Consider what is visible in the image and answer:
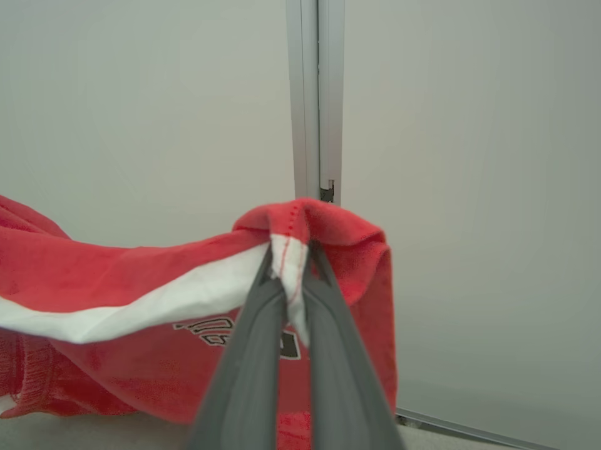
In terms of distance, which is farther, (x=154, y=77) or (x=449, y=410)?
(x=449, y=410)

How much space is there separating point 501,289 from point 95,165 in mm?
689

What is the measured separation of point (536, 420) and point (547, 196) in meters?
0.397

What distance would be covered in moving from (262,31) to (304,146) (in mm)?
153

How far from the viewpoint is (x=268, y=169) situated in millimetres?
452

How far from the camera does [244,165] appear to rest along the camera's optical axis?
0.460 meters

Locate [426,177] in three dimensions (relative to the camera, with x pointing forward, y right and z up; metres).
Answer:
(0.396, 0.163, 0.062)

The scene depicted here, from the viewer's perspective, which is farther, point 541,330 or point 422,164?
point 541,330

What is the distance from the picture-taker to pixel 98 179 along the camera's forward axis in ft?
1.796

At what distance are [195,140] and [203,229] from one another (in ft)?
0.494

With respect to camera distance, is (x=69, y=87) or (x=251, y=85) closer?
(x=251, y=85)

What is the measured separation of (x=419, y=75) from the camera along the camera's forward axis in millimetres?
354

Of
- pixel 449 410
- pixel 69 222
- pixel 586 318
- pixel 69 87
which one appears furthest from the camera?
pixel 69 222

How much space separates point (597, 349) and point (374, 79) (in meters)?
0.491

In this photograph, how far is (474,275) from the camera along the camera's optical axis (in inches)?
16.88

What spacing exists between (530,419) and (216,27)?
0.774 metres

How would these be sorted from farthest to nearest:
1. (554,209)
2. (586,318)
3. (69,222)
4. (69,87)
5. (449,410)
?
(69,222) > (449,410) > (69,87) > (586,318) > (554,209)

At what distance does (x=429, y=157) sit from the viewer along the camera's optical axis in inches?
15.15

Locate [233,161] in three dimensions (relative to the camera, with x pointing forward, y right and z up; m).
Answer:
(0.462, -0.101, 0.097)

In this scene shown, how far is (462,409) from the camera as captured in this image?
20.87 inches

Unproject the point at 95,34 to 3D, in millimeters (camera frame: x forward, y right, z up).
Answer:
(442, -309, 289)

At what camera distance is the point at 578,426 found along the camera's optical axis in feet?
1.561

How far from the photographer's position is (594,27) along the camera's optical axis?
0.291 meters
